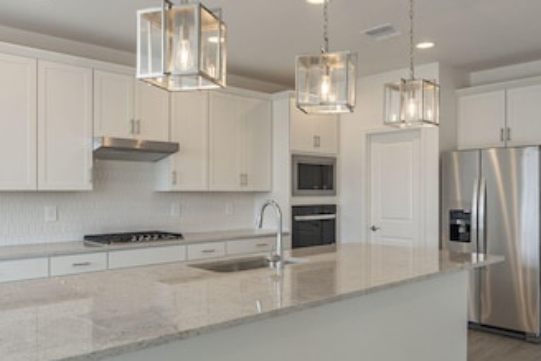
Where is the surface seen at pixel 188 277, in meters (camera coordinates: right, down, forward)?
(-0.41, 0.49, 2.37)

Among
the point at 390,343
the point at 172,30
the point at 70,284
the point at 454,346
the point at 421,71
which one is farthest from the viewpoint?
the point at 421,71

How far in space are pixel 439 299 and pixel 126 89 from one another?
295 centimetres

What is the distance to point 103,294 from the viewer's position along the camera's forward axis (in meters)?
2.00

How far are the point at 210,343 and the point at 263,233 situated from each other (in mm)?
2977

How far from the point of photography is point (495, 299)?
4.35m

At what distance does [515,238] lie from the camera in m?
4.25

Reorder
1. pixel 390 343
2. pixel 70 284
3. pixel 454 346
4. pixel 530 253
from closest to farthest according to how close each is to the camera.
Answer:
1. pixel 70 284
2. pixel 390 343
3. pixel 454 346
4. pixel 530 253

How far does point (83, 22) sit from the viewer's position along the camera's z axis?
3643mm

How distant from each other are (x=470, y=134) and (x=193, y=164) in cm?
284

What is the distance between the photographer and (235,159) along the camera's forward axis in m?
4.83

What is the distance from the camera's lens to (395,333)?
267 centimetres

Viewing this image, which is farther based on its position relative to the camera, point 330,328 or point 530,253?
point 530,253

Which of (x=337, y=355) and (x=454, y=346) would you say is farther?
(x=454, y=346)

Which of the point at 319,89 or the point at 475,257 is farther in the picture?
the point at 475,257

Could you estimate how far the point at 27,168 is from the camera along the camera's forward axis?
3534 millimetres

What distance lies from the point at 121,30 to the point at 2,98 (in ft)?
3.41

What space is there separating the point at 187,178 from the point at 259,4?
1.82m

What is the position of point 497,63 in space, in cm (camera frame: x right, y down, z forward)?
(231, -119, 490)

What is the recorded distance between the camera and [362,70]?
5.17 meters

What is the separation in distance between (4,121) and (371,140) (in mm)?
3660

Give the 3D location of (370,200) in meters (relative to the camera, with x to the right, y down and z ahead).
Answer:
(1.13, 0.23, 5.41)

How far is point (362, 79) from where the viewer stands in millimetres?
5443
